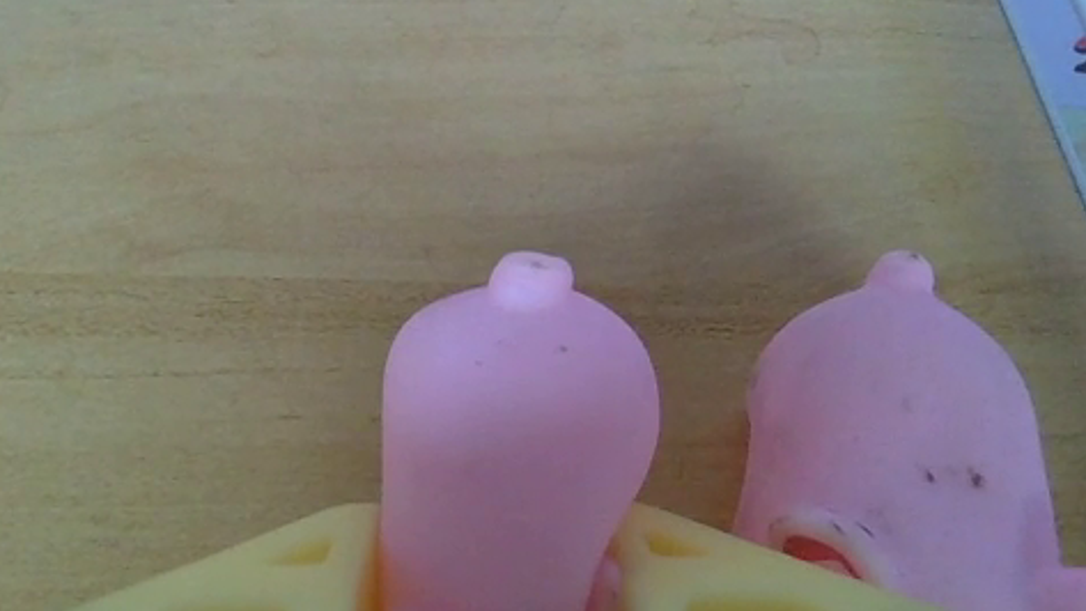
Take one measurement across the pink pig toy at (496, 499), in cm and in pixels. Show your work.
Physical size ~ 2.1 cm
Endpoints: (382, 489), (626, 511)
Size in the image = sqrt((626 - 382)**2 + (511 - 489)**2) = 245 px
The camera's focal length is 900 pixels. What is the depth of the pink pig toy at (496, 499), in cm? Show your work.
Depth = focal length * physical size / size in the image = 900 * 2.1 / 245 = 7.7 cm
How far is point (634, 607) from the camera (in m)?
0.070
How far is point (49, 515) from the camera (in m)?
0.104
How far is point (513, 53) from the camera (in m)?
0.145
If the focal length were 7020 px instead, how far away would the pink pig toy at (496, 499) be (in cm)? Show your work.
Depth = focal length * physical size / size in the image = 7020 * 2.1 / 245 = 60.2 cm
